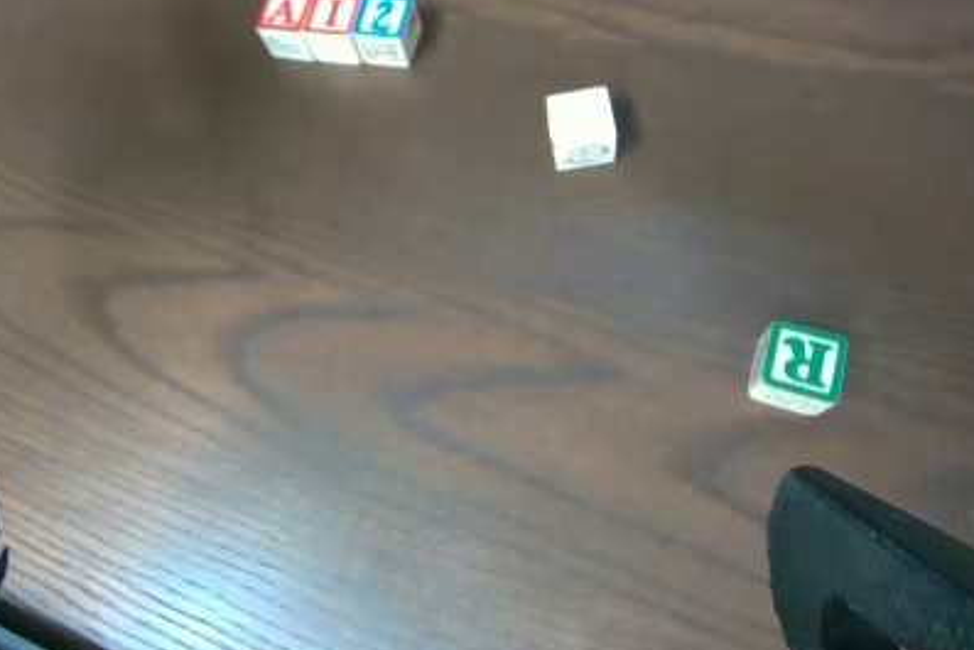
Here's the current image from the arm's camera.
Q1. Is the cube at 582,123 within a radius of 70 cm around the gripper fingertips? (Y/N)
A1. Y

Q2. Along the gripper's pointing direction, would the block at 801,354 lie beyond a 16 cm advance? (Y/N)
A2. Y

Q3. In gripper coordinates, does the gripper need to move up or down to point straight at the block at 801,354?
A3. down

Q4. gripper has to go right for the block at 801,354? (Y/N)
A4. Y

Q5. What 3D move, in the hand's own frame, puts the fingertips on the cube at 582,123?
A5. 10.3 cm right, then 3.9 cm down, then 31.1 cm forward

